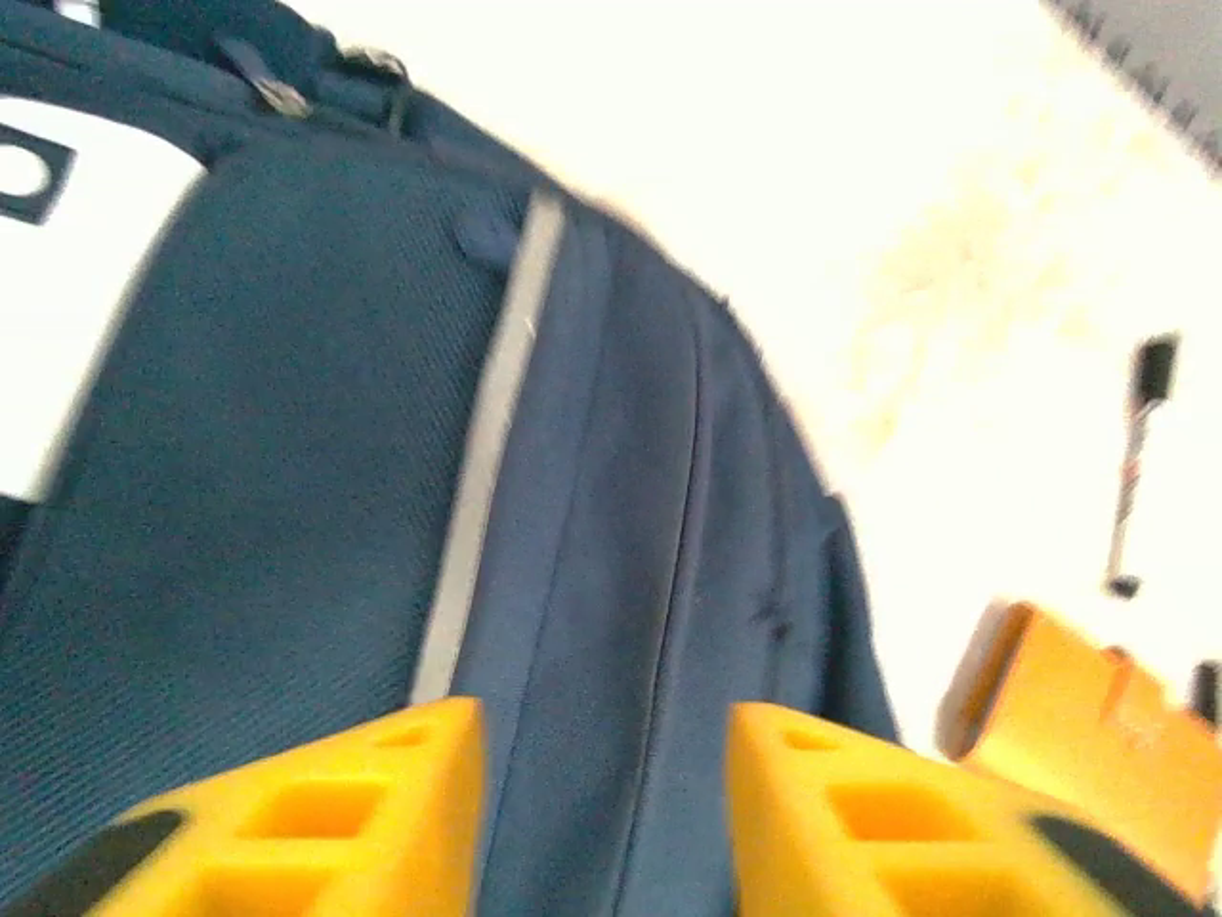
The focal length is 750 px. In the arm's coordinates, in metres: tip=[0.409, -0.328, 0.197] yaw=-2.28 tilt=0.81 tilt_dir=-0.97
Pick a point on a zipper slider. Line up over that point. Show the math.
Zipper slider: at (239, 52)
Where the gripper would land: (496, 727)
Offset right in the picture ≈ -0.092 m
Offset up in the picture ≈ 0.202 m
Picture right, in the arm's axes = (cos(yaw), sin(yaw)) = (cos(-2.28), sin(-2.28)) = (-0.651, -0.759)
Picture up, in the arm's axes = (-sin(yaw), cos(yaw)) = (0.759, -0.651)
Move = offset right · picture right + offset up · picture up = -0.092 · (-0.651, -0.759) + 0.202 · (0.759, -0.651) = (0.213, -0.062) m
Target = tip + move = (0.409, -0.328) + (0.213, -0.062) = (0.622, -0.390) m
Distance to move = √(0.213² + (-0.062)²) = 0.222 m
Lined up before moving (within 0.02 m)? 0.222 ≥ 0.02, so no
